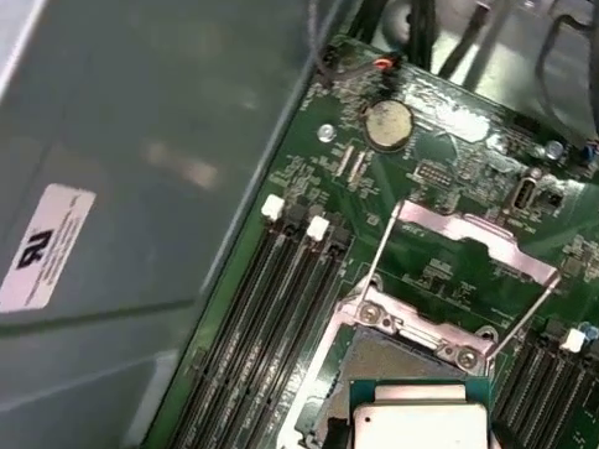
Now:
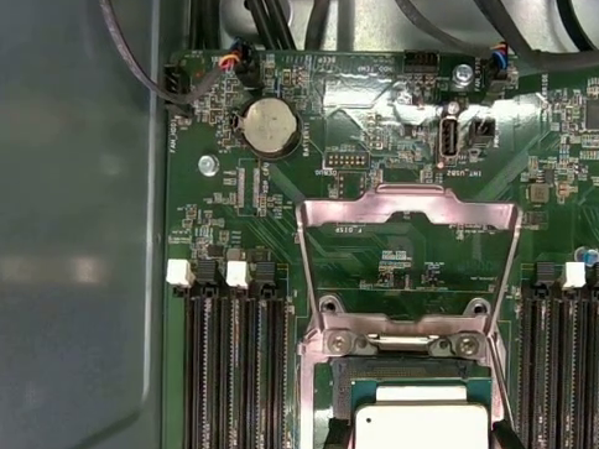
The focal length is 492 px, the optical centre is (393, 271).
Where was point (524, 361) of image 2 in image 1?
[504, 391]
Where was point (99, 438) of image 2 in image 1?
[165, 308]
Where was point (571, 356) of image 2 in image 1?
[542, 403]
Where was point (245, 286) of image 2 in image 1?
[318, 240]
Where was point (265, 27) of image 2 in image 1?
[415, 43]
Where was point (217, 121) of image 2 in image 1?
[347, 101]
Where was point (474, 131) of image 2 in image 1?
[544, 197]
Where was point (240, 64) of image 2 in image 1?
[389, 69]
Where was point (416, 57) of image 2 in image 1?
[525, 121]
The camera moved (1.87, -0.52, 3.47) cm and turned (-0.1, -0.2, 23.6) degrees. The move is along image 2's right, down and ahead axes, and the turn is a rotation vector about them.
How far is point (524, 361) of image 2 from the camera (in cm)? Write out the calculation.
In image 1: (504, 391)
Lens distortion: small
With the camera's turn undone = (504, 391) rotated by (0.1, 0.2, -23.6) degrees = (544, 335)
Shift in y = 335 − 361 = -26 px
Pixels from centre = 335 − 271 = 64 px
Depth = (focal length × move down − pixels from centre × move ahead) ÷ shift = (492 × (-0.52) − 64 × 3.47) ÷ (-26) = (-255.84 − 222.08) ÷ (-26) = -477.92 ÷ (-26) = 18.4 cm
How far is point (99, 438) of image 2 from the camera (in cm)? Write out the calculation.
In image 1: (165, 308)
Lens distortion: small
With the camera's turn undone = (165, 308) rotated by (0.1, 0.2, -23.6) degrees = (201, 395)
Shift in x = 201 − 99 = 102 px
Pixels from centre = 201 − 393 = -192 px
Depth = (focal length × move right − pixels from centre × move ahead) ÷ shift = (492 × 1.87 − (-192) × 3.47) ÷ 102 = (920.04 − (-666.24)) ÷ 102 = 1586.28 ÷ 102 = 15.6 cm
